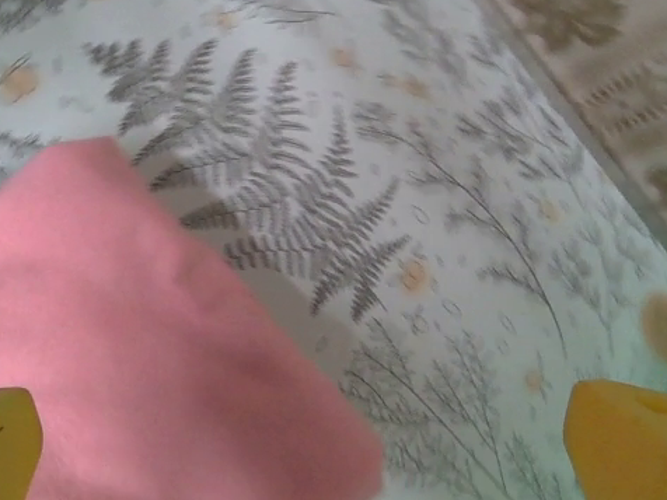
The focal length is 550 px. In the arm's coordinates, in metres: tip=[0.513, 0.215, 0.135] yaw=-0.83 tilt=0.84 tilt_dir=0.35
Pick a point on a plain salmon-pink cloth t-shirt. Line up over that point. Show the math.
Plain salmon-pink cloth t-shirt: pixel (191, 426)
Where the gripper would land: (192, 401)
Error right in the picture ~ 0.000 m
Error up in the picture ~ -0.007 m
Picture right, in the arm's axes = (cos(yaw), sin(yaw)) = (cos(-0.83), sin(-0.83)) = (0.675, -0.738)
Picture up, in the arm's axes = (-sin(yaw), cos(yaw)) = (0.738, 0.675)
Move = error right * picture right + error up * picture up = 0.000 * (0.675, -0.738) + (-0.007) * (0.738, 0.675) = (-0.005, -0.005) m
Goal = tip + move = (0.513, 0.215) + (-0.005, -0.005) = (0.508, 0.210) m
Distance to move = sqrt((-0.005)**2 + (-0.005)**2) = 0.007 m
Lined up before the move (within 0.02 m)? 0.007 < 0.02, so yes
